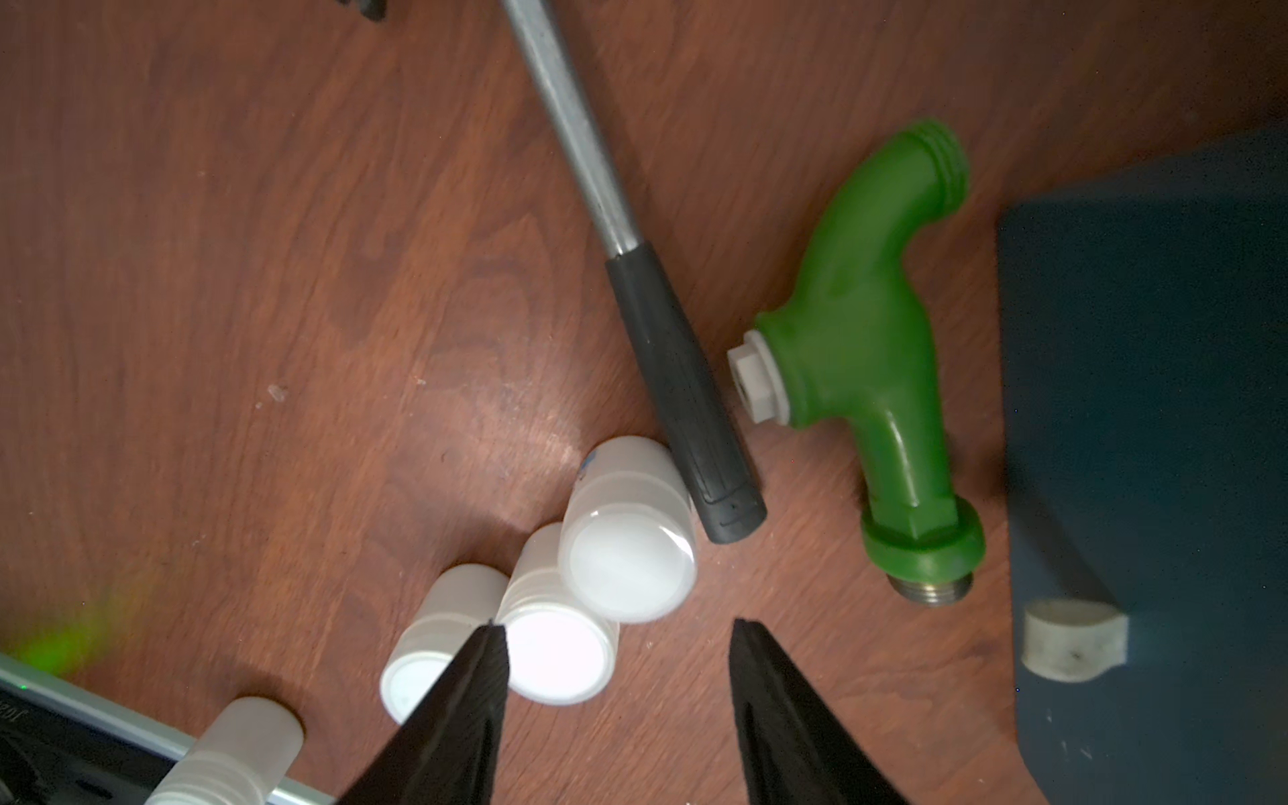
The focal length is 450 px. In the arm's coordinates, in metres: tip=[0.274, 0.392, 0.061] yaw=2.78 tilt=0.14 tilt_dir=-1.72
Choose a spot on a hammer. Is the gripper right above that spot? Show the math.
Hammer: pixel (669, 376)
Where the gripper would land: (632, 594)
Offset right in the image ≈ 0.008 m
Offset up in the image ≈ 0.047 m
Image right, in the arm's axes = (cos(yaw), sin(yaw)) = (cos(2.78), sin(2.78)) = (-0.935, 0.354)
Image up, in the arm's axes = (-sin(yaw), cos(yaw)) = (-0.354, -0.935)
Move = offset right * image right + offset up * image up = 0.008 * (-0.935, 0.354) + 0.047 * (-0.354, -0.935) = (-0.024, -0.041) m
New position = tip + move = (0.274, 0.392) + (-0.024, -0.041) = (0.250, 0.351) m
Length of the move = sqrt((-0.024)^2 + (-0.041)^2) = 0.048 m
Lined up (within 0.02 m)? 0.048 >= 0.02, so no
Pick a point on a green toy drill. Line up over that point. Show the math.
Green toy drill: pixel (857, 361)
Where the gripper would land: (632, 594)
Offset right in the image ≈ 0.050 m
Offset up in the image ≈ 0.053 m
Image right, in the arm's axes = (cos(yaw), sin(yaw)) = (cos(2.78), sin(2.78)) = (-0.935, 0.354)
Image up, in the arm's axes = (-sin(yaw), cos(yaw)) = (-0.354, -0.935)
Move = offset right * image right + offset up * image up = 0.050 * (-0.935, 0.354) + 0.053 * (-0.354, -0.935) = (-0.066, -0.032) m
New position = tip + move = (0.274, 0.392) + (-0.066, -0.032) = (0.208, 0.360) m
Length of the move = sqrt((-0.066)^2 + (-0.032)^2) = 0.073 m
Lined up to begin with (within 0.02 m)? 0.073 >= 0.02, so no
